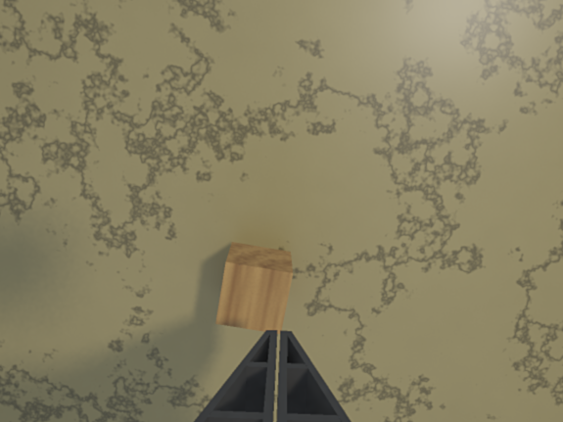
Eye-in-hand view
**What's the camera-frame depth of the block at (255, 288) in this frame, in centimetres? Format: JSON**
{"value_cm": 19.7}

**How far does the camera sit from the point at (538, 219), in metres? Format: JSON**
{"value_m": 0.221}

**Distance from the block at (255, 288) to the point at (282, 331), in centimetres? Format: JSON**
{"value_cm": 3.9}

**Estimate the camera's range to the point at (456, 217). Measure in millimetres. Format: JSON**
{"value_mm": 220}

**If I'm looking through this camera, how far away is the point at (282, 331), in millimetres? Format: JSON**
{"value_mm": 161}

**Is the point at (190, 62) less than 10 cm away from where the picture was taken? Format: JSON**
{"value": false}

